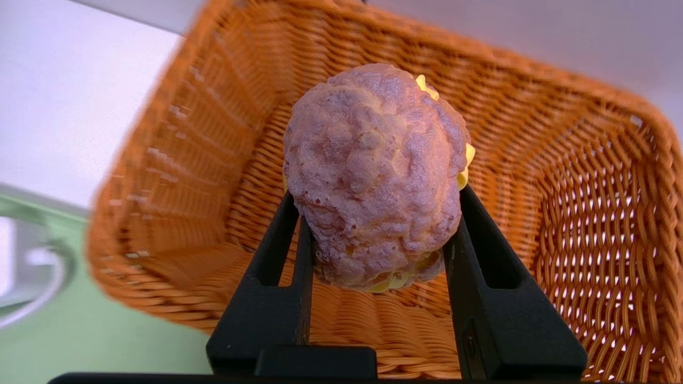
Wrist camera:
[request] nearer the camera? the surface at (x=70, y=282) or the food seen at (x=373, y=176)
[reply] the food seen at (x=373, y=176)
[request] Depth-wise, which is further back, the surface at (x=434, y=188) or the surface at (x=247, y=21)?
[reply] the surface at (x=247, y=21)
[request] I'd like the distance from the camera to the surface at (x=424, y=238). Give it in metres. Roughly is fine.
[reply] 0.09 m
[request] Identify whichever of the surface at (x=352, y=199) and the surface at (x=118, y=103) lies farther from the camera.
[reply] the surface at (x=118, y=103)
[request] In this picture, how far from the camera is the surface at (x=165, y=53) in metres? Roughly is fine.
[reply] 0.28 m
[request] How far apart, point to point, are the surface at (x=118, y=103) and the surface at (x=424, y=238) in metres? Roughly is fine.
[reply] 0.28 m
[request] Checking: how far is the surface at (x=70, y=282) from the food seen at (x=373, y=176) in metres? Roughly is fine.
[reply] 0.24 m
[request] dist the surface at (x=247, y=21) to the surface at (x=165, y=53) in metres? Roughly is fine.
[reply] 0.11 m
